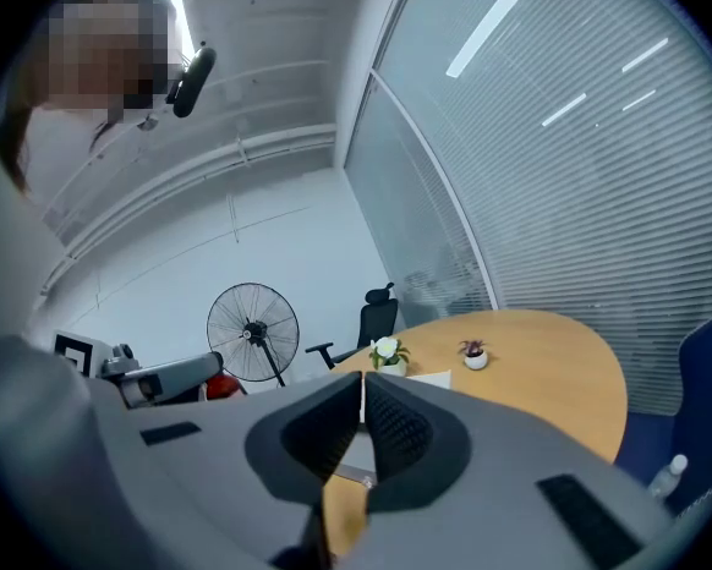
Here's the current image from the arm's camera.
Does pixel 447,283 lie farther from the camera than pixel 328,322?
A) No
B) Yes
A) No
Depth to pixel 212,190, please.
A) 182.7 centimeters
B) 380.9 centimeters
A) 182.7 centimeters
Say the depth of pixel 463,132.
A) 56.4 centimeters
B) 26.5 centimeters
A) 56.4 centimeters
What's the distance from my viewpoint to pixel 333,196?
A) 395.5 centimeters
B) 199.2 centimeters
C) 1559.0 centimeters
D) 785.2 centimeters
B) 199.2 centimeters
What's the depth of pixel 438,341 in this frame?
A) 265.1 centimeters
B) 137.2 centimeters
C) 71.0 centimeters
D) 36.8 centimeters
C) 71.0 centimeters
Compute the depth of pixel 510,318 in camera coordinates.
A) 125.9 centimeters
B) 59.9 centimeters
B) 59.9 centimeters
